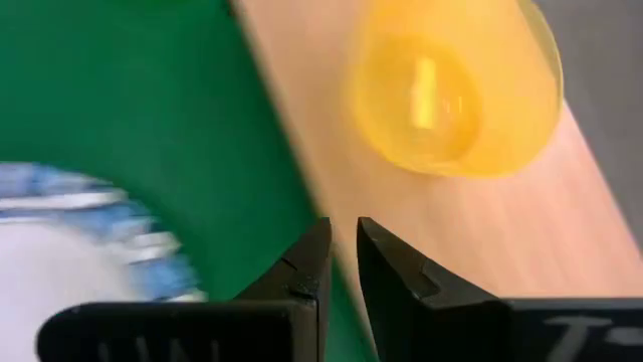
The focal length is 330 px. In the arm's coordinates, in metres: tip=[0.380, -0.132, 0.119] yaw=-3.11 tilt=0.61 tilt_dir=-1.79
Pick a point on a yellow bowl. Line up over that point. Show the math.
Yellow bowl: at (456, 83)
Spot straight below the gripper: (313, 248)
Error right in the image ~ 0.078 m
Error up in the image ~ 0.094 m
Image right, in the arm's axes = (cos(yaw), sin(yaw)) = (cos(-3.11), sin(-3.11)) = (-1.000, -0.032)
Image up, in the arm's axes = (-sin(yaw), cos(yaw)) = (0.032, -1.000)
Move = error right * image right + error up * image up = 0.078 * (-1.000, -0.032) + 0.094 * (0.032, -1.000) = (-0.075, -0.096) m
Goal = tip + move = (0.380, -0.132) + (-0.075, -0.096) = (0.305, -0.228) m
Length of the move = sqrt((-0.075)**2 + (-0.096)**2) = 0.122 m
Lined up before the move (within 0.02 m)? 0.122 >= 0.02, so no
